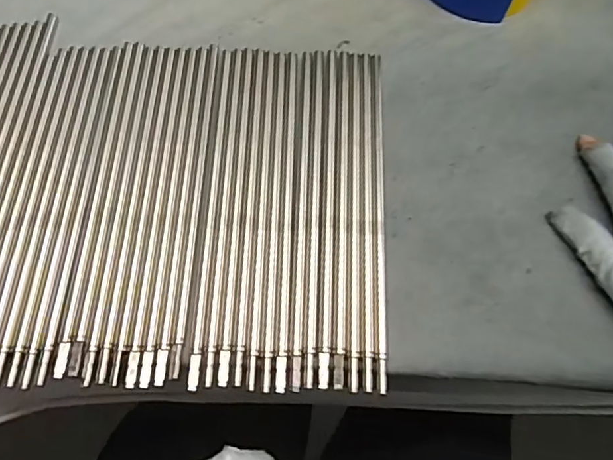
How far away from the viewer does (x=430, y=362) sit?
1.018 ft

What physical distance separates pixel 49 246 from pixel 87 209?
0.101ft

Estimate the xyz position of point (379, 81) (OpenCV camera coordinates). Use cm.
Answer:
(5.3, -10.8, 38.1)

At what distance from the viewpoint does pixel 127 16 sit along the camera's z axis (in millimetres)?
407

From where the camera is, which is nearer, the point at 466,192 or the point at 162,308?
the point at 162,308

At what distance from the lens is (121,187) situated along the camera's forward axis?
0.338 meters

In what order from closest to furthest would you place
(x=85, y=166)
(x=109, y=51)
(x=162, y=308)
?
(x=162, y=308) < (x=85, y=166) < (x=109, y=51)

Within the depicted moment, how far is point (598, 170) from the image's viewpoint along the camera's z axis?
35.1 cm

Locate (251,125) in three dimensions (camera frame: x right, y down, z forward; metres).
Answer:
(-0.038, -0.072, 0.362)

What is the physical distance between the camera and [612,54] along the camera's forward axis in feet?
1.344

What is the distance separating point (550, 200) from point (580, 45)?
14.9 centimetres

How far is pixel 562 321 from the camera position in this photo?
32.1 cm

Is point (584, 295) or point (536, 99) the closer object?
point (584, 295)

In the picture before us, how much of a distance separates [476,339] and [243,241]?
148 mm

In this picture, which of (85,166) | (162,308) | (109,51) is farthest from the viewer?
(109,51)

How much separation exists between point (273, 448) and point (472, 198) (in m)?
0.302

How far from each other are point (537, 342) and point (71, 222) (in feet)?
0.943

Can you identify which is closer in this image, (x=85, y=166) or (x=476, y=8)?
(x=85, y=166)

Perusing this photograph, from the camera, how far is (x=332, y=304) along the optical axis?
315 mm

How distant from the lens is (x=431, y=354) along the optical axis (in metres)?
0.312

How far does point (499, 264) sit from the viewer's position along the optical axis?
338 millimetres

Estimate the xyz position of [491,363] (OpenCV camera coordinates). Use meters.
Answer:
(0.104, 0.075, 0.312)

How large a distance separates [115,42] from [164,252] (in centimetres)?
17.7
